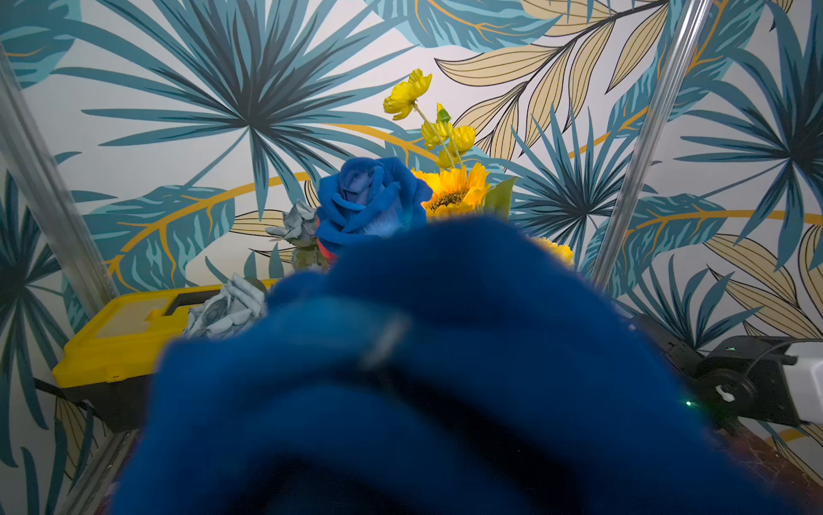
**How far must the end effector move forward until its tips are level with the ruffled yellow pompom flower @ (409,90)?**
0.345 meters forward.

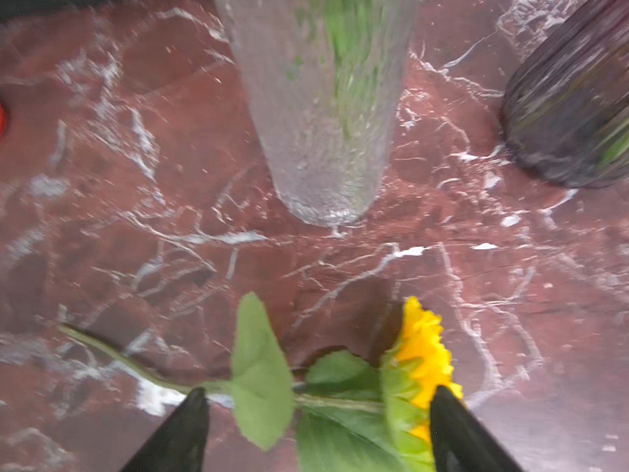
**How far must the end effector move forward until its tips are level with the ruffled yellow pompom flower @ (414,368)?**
0.049 meters forward.

